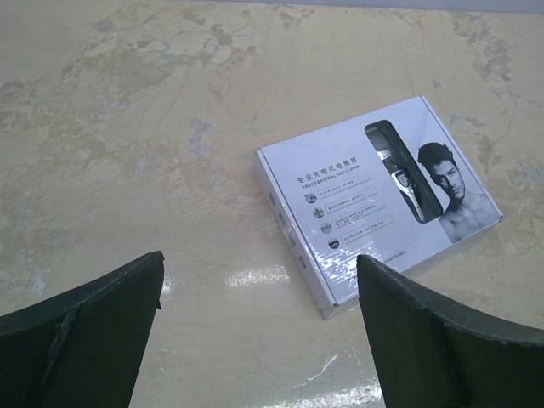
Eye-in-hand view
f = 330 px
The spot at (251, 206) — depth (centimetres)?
44.8 centimetres
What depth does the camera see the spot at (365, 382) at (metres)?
0.397 metres
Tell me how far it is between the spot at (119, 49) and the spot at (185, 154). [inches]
8.0 inches
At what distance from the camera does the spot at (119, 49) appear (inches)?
19.6 inches
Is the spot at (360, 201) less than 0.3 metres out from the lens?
no
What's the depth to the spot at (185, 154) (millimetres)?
458 millimetres
